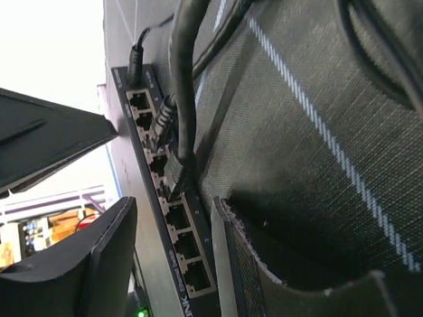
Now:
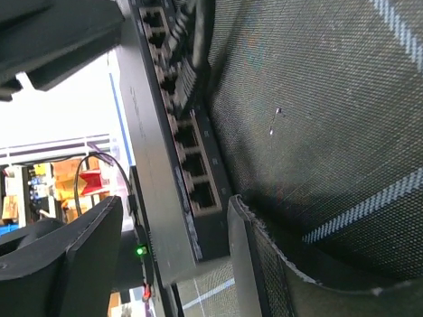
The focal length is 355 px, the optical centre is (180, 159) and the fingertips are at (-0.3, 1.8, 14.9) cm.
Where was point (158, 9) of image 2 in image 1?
[144, 91]
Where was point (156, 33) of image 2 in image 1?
[143, 114]
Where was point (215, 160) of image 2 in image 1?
[206, 239]
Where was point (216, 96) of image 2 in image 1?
[204, 176]
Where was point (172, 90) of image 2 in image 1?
[161, 173]
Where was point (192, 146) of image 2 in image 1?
[184, 228]
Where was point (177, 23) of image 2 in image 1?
[162, 113]
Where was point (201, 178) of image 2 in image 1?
[194, 259]
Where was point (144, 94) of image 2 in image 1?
[134, 171]
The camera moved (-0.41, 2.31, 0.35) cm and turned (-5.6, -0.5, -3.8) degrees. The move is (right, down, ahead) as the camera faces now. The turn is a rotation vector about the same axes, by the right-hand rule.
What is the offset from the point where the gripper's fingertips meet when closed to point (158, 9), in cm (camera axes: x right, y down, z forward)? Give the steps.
Match in image 1: (144, 91)
Lens distortion: small
Corrected for the turn = (144, 91) rotated by (5.6, 0.5, 3.8) degrees = (152, 52)
Parallax in y = 52 - 9 = 43 px
Pixels from centre = 52 - 159 = -107 px
Depth = (focal length * move down - pixels from centre * move ahead) / parallax = (355 * 2.31 - (-107) * 0.35) / 43 = (820.05 - (-37.45)) / 43 = 857.5 / 43 = 19.9 cm
Right of the camera = (x - centre x) * depth / focal length = (158 - 180) * 19.9 / 355 = -1.2 cm
Down from the camera = (y - centre y) * depth / focal length = (9 - 159) * 19.9 / 355 = -8.4 cm
Offset = (right, down, depth) - fingertips = (-1.2, -8.4, 19.9) - (-0.3, 1.8, 14.9) = (-0.9, -10.2, 5.0) cm
Would closing now pinch that exact spot? no
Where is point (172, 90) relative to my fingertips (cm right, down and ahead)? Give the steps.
Match in image 1: (161, 173)
Lens distortion: small
Corrected for the turn = (161, 173) rotated by (5.6, 0.5, 3.8) degrees = (164, 137)
Parallax in y = 137 - 90 = 47 px
Pixels from centre = 137 - 159 = -22 px
Depth = (focal length * move down - pixels from centre * move ahead) / parallax = (355 * 2.31 - (-22) * 0.35) / 47 = (820.05 - (-7.7)) / 47 = 827.75 / 47 = 17.6 cm
Right of the camera = (x - centre x) * depth / focal length = (172 - 180) * 17.6 / 355 = -0.4 cm
Down from the camera = (y - centre y) * depth / focal length = (90 - 159) * 17.6 / 355 = -3.4 cm
Offset = (right, down, depth) - fingertips = (-0.4, -3.4, 17.6) - (-0.3, 1.8, 14.9) = (-0.1, -5.2, 2.7) cm
Would closing now pinch that exact spot? no
